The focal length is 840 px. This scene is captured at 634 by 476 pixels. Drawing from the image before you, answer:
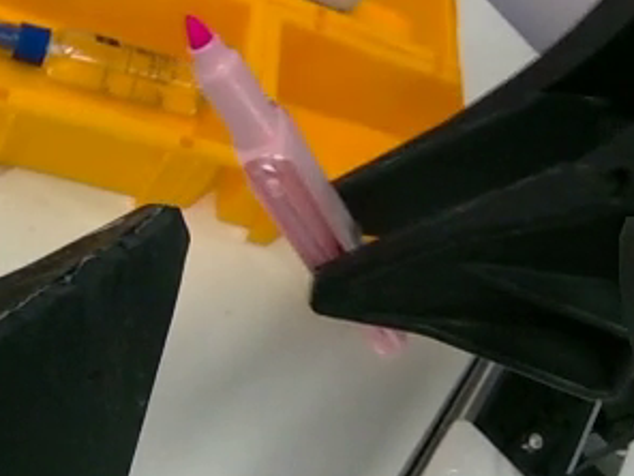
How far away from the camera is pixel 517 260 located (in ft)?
0.63

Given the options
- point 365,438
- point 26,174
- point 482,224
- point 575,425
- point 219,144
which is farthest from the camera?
point 575,425

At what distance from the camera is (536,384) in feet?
1.84

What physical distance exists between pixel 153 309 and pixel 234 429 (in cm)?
33.9

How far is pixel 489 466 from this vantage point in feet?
1.73

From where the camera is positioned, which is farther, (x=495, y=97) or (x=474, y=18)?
(x=474, y=18)

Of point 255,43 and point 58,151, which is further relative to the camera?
point 255,43

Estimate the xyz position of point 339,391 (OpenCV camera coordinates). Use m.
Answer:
(0.015, 0.088, 0.509)

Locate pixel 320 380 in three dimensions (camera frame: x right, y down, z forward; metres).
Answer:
(0.004, 0.081, 0.506)

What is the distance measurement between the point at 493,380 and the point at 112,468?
18.03 inches

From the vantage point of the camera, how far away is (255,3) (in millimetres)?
490

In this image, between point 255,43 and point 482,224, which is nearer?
point 482,224

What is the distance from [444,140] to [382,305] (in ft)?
0.14

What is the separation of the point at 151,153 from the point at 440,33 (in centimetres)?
27.8

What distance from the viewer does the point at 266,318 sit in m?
0.51

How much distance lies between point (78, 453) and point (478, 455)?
0.44 metres

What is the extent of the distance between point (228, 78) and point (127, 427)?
76 millimetres

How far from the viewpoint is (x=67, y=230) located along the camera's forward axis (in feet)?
1.55

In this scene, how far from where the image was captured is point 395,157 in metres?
0.22

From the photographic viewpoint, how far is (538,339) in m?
0.21

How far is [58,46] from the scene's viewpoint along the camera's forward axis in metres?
0.48

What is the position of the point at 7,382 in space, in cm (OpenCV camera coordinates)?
(-3.3, 1.5, 9.8)

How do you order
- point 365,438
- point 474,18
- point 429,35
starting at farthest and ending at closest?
point 474,18
point 429,35
point 365,438
